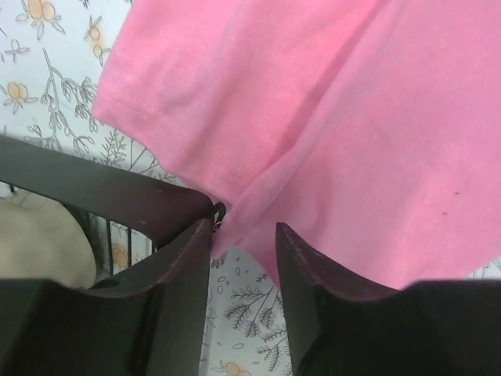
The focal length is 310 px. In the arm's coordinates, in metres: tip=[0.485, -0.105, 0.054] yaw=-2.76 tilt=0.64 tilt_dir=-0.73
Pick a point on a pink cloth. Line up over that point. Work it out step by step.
Pink cloth: at (340, 119)
Spot straight below the gripper: (247, 220)
Gap right in the picture ≈ 0.041 m
Gap up in the picture ≈ 0.051 m
Picture right, in the arm's axes = (cos(yaw), sin(yaw)) = (cos(-2.76), sin(-2.76)) = (-0.928, -0.372)
Picture up, in the arm's axes = (-sin(yaw), cos(yaw)) = (0.372, -0.928)
Move = gap right · picture right + gap up · picture up = 0.041 · (-0.928, -0.372) + 0.051 · (0.372, -0.928) = (-0.019, -0.063) m
New position = tip + move = (0.485, -0.105) + (-0.019, -0.063) = (0.466, -0.168) m
Distance to move = √((-0.019)² + (-0.063)²) = 0.066 m
Lined up already (within 0.02 m)? 0.066 ≥ 0.02, so no
